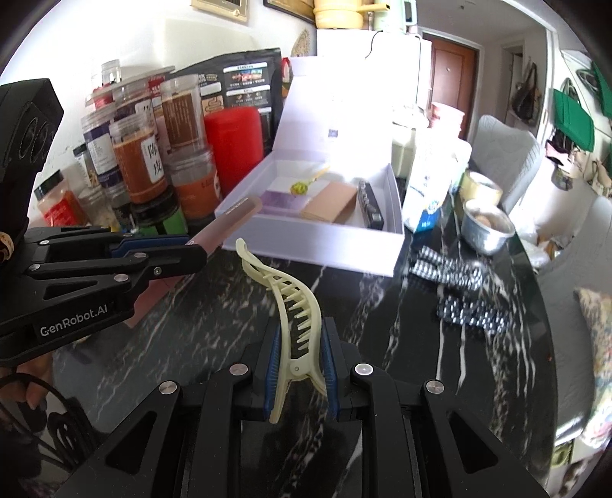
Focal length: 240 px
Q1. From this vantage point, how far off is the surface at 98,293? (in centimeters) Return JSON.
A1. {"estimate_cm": 6.5}

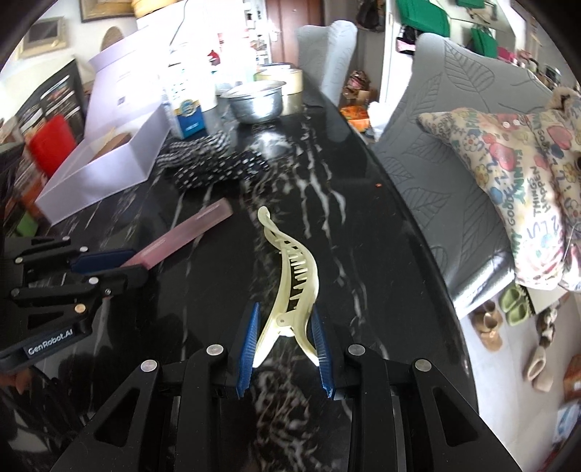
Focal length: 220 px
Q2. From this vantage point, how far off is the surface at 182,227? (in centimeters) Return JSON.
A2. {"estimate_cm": 16.3}

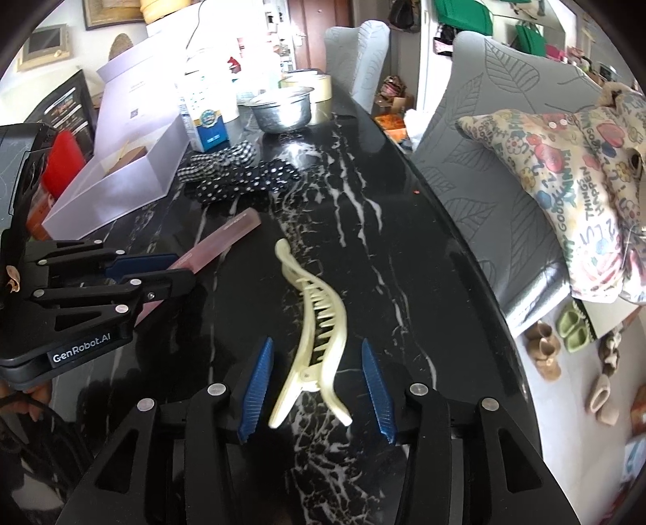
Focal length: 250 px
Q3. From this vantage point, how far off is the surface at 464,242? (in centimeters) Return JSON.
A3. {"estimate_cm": 16.9}

